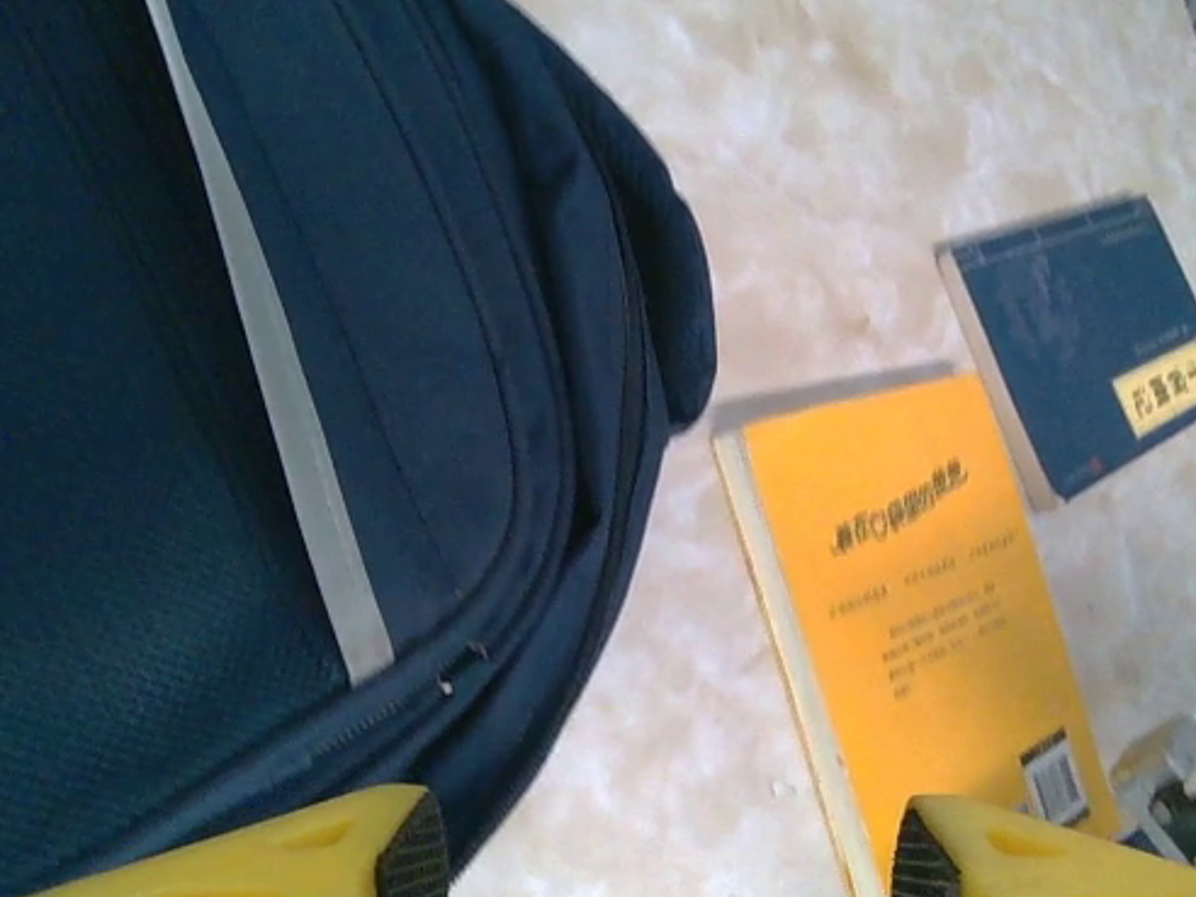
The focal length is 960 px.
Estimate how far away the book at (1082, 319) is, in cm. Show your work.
True span ≈ 12.7 cm
Opposite edges: (1043, 219), (1136, 455)
Span in pixels = √((1136 - 1043)² + (455 - 219)²) = 254 px
Depth = focal length × true span / span in pixels = 960 × 12.7 / 254 = 48.0 cm
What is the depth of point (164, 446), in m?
0.187
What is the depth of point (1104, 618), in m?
0.455
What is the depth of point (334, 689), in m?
0.192
